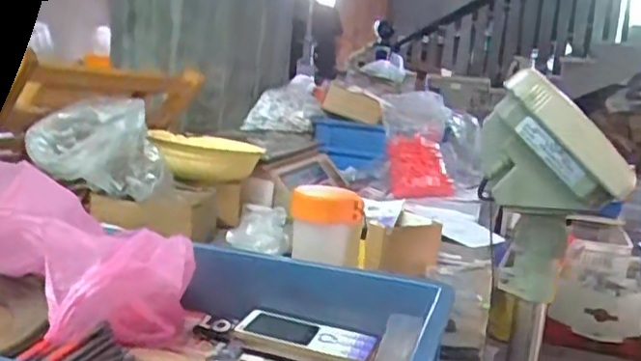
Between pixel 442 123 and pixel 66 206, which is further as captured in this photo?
pixel 442 123

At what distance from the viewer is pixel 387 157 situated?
1.377 m

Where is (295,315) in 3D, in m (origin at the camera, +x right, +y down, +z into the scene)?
(-0.023, 0.127, 0.606)

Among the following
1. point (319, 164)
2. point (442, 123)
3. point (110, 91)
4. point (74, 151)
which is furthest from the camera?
point (442, 123)

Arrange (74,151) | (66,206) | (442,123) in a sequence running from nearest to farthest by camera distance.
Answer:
(66,206) → (74,151) → (442,123)

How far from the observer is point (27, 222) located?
1.474 ft

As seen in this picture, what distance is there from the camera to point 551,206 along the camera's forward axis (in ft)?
2.153

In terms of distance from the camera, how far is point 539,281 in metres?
0.761

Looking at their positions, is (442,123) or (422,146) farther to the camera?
(442,123)

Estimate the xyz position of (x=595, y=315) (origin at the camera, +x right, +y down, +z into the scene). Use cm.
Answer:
(94.4, 46.3, 220.5)

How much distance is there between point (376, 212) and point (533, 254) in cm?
24.5

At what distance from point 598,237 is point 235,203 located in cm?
178.8

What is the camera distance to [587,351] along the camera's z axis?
85.26 inches

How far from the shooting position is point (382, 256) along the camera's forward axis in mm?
806

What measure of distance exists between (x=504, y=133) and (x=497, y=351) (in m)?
1.179

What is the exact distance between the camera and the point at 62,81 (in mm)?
1205

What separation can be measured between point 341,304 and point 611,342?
191.5 cm

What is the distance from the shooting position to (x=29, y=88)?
106.0 centimetres

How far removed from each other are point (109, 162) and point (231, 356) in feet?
1.336

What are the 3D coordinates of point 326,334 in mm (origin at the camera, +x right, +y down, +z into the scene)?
(6, 136, 568)

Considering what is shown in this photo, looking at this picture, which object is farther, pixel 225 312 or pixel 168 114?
pixel 168 114

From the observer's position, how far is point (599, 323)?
2.204m

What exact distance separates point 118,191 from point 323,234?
30.6cm
